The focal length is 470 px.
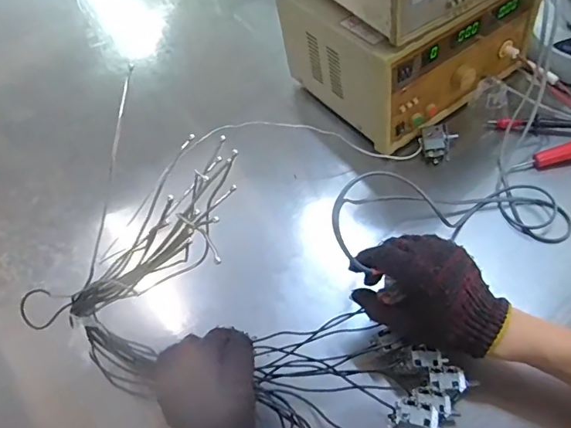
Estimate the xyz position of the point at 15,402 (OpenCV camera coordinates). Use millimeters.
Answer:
(-481, 341, 895)

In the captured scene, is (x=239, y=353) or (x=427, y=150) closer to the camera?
(x=239, y=353)

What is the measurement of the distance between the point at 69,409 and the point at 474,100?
36.14 inches

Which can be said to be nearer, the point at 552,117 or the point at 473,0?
the point at 473,0

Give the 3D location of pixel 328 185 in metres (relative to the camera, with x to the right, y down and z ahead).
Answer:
(0.067, -0.043, 0.693)

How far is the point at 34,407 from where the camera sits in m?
0.901

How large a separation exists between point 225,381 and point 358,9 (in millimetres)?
474

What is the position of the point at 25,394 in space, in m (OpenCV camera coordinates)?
(-0.467, 0.330, 0.903)

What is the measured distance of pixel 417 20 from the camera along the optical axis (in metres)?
0.557

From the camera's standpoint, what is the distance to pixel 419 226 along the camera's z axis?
2.015ft

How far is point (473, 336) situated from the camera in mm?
432

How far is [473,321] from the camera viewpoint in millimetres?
434

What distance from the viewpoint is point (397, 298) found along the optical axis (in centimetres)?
46.3

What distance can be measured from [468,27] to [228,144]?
0.382 metres

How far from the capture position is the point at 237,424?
49.6 cm

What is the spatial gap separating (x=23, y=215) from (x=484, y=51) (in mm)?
758

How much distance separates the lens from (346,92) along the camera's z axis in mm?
698

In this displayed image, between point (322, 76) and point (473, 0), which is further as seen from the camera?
point (322, 76)

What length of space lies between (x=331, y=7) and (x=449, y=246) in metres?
0.374

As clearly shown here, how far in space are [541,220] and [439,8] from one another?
0.301 m

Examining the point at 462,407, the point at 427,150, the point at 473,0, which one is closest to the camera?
the point at 462,407

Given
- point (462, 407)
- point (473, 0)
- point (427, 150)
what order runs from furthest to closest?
point (427, 150)
point (473, 0)
point (462, 407)

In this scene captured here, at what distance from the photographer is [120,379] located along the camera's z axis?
22.03 inches
